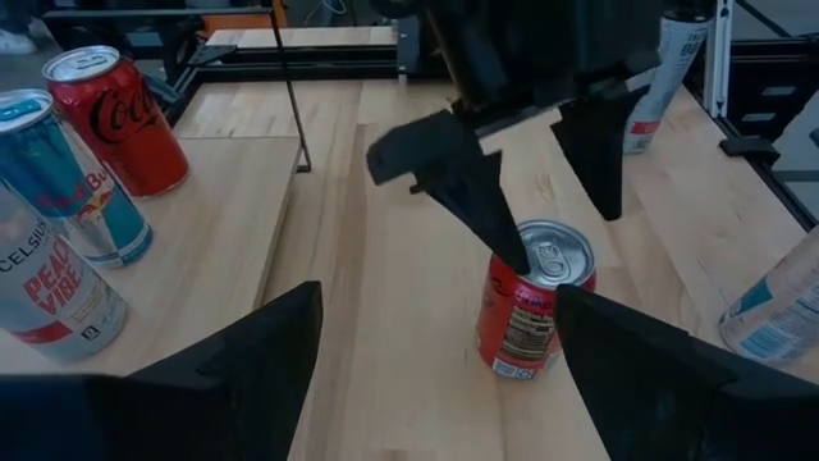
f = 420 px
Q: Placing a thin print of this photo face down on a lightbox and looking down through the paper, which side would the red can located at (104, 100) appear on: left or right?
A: Right
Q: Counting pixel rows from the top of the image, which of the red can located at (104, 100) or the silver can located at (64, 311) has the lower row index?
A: The red can
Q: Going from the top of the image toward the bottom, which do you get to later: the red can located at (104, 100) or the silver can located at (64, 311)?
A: The silver can
